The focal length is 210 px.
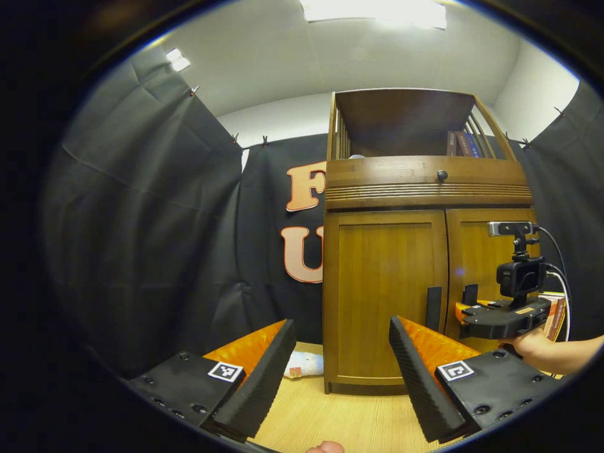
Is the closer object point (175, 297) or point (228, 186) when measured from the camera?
point (175, 297)

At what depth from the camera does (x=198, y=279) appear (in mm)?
853

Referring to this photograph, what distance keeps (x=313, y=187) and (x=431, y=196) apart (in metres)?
0.749

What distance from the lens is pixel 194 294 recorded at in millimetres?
806

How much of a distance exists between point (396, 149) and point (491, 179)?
1.896ft

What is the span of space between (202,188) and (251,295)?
69.9cm

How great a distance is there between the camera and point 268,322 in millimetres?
1010

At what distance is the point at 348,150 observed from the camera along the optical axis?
0.815 meters

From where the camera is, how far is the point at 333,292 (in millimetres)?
430

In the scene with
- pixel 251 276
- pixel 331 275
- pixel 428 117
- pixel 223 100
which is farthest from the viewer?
pixel 223 100

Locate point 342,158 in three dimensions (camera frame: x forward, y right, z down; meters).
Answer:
(0.698, 0.143, -0.289)

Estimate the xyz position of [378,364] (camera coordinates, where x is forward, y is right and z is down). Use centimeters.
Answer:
(35.3, 16.6, 38.3)

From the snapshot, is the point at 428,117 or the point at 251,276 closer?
the point at 428,117

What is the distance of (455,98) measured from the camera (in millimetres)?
477

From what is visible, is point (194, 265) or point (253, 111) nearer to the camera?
point (194, 265)

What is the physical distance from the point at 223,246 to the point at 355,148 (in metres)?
0.897

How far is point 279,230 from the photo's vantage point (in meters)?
1.110

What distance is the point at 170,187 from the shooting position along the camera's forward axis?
75.9 centimetres

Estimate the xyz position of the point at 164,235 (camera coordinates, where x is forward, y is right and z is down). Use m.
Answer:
(0.711, -0.592, 0.039)

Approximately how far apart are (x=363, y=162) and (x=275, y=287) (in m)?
0.882

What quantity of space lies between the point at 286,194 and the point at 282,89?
2170 mm

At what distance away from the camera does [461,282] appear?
0.329 m

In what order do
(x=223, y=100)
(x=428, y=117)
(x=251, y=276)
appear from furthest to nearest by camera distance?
1. (x=223, y=100)
2. (x=251, y=276)
3. (x=428, y=117)
